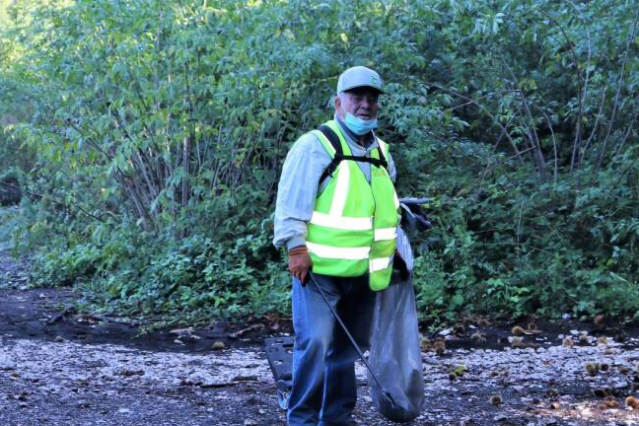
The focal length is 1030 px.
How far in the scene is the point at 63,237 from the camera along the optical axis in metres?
13.1

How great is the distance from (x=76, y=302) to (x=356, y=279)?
18.3 ft

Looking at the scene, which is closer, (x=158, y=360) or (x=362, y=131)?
(x=362, y=131)

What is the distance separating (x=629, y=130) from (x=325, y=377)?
21.0 feet

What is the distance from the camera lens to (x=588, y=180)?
10906mm

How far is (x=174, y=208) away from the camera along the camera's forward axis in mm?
11592

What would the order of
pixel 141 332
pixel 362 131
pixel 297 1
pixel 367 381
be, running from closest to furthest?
pixel 362 131, pixel 367 381, pixel 141 332, pixel 297 1

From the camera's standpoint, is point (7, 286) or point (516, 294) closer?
point (516, 294)

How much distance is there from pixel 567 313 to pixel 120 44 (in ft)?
17.8

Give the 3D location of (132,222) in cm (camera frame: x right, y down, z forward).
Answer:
(-219, 11, 1200)

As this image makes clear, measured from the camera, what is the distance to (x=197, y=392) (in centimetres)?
737

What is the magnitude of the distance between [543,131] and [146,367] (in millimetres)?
6057

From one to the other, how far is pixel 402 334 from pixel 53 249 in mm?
7693

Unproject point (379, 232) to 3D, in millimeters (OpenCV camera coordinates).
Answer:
(339, 110, 5867)

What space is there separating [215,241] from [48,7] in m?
3.53

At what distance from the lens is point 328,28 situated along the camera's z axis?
11341 millimetres

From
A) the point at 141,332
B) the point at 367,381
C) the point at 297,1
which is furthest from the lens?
the point at 297,1

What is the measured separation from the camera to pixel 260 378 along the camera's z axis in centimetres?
780

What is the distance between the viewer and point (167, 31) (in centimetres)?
1118

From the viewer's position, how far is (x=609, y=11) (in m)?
11.9

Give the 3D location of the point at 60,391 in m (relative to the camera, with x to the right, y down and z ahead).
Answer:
(-1.86, 1.28, 7.33)

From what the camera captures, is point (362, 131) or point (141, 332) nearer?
point (362, 131)

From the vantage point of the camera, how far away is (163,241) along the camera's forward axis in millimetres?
11407
